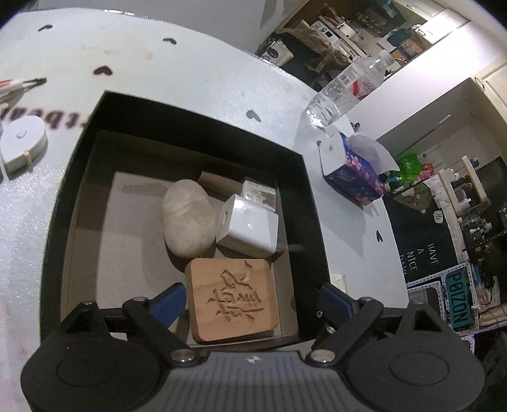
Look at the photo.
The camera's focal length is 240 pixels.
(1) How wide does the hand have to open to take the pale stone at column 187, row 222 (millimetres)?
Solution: About 46 millimetres
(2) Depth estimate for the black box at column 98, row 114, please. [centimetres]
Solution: About 13 centimetres
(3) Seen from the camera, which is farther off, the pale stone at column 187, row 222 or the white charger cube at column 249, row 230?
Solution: The white charger cube
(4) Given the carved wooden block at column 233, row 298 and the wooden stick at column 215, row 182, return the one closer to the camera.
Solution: The carved wooden block
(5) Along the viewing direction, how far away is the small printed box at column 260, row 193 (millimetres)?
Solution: About 240 millimetres
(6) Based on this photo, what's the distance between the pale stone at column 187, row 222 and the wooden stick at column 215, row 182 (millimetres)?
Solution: About 62 millimetres
